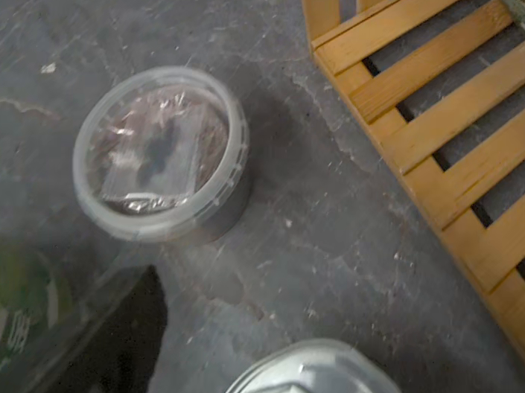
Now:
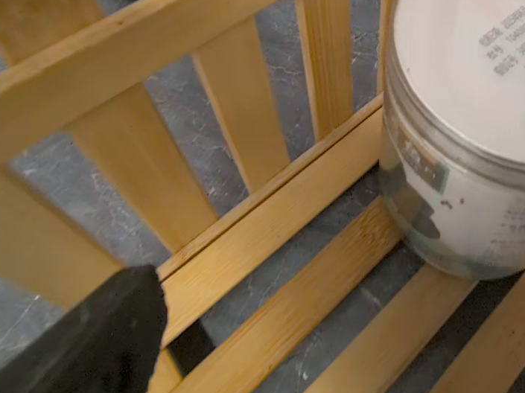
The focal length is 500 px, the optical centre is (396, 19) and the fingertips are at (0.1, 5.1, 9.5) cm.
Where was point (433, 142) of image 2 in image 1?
out of view
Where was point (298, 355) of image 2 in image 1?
[437, 82]
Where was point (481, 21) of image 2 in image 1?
out of view
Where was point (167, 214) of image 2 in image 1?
out of view
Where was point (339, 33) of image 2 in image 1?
out of view
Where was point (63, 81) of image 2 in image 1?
out of view
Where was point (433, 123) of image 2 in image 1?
out of view
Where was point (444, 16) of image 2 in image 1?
out of view
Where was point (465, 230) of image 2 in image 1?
out of view
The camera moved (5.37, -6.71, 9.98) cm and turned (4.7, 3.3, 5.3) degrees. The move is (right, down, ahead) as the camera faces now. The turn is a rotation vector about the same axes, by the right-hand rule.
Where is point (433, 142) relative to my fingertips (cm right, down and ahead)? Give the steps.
In image 1: out of view, so can't triangulate
Estimated depth ≈ 14.7 cm
Right of the camera ≈ 1.1 cm
Down from the camera ≈ 3.4 cm
Offset = (right, down, depth) - fingertips = (1.1, 3.4, 14.7) - (0.1, 5.1, 9.5) = (1.0, -1.7, 5.2) cm
Would closing now pinch that exact spot? no
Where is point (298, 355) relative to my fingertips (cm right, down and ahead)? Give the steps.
In image 1: (437, 82)
Lens distortion: small
Corrected for the turn = (437, 82) rotated by (-4.7, -3.3, -5.3) degrees = (416, 121)
Parallax in y = 121 - 355 = -234 px
Pixels from centre = 121 - 19 = 102 px
Depth = (focal length * move down - pixels from centre * move ahead) / parallax = (500 * (-6.71) - 102 * 9.98) / (-234) = (-3355 - 1017.96) / (-234) = -4372.96 / (-234) = 18.7 cm
Right of the camera ≈ -3.7 cm
Down from the camera ≈ 11.7 cm
Offset = (right, down, depth) - fingertips = (-3.7, 11.7, 18.7) - (0.1, 5.1, 9.5) = (-3.8, 6.6, 9.2) cm
Would closing now pinch that exact spot? no
